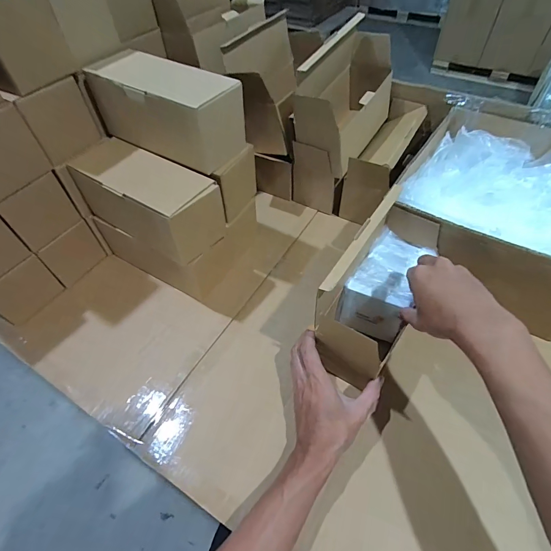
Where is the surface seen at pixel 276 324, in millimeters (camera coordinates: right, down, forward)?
(2, 81, 546)

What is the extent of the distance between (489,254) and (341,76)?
46.9 centimetres

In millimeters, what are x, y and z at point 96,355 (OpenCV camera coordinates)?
(-285, 127, 532)

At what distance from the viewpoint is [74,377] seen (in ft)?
1.667

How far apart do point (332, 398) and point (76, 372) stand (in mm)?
392

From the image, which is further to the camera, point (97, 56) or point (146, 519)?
point (146, 519)

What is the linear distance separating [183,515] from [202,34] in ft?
4.089

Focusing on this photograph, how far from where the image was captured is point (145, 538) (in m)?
0.994

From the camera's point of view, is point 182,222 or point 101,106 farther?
point 101,106

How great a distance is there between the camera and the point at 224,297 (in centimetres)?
60.9

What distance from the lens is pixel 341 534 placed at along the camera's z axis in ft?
1.234

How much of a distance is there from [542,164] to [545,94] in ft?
7.177

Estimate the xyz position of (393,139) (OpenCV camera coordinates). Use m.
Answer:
(0.223, -0.258, 0.630)

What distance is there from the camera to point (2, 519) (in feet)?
3.324

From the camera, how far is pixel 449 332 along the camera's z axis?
12.86 inches

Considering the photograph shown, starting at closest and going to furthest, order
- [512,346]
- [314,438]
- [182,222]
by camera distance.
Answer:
1. [512,346]
2. [314,438]
3. [182,222]

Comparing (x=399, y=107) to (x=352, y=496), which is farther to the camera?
(x=399, y=107)

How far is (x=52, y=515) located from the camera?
1032mm

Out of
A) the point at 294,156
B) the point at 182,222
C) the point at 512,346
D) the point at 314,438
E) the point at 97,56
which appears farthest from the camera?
the point at 294,156

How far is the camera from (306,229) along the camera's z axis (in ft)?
2.265

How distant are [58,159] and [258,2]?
1.763 feet

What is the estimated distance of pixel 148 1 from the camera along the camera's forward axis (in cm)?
55.9
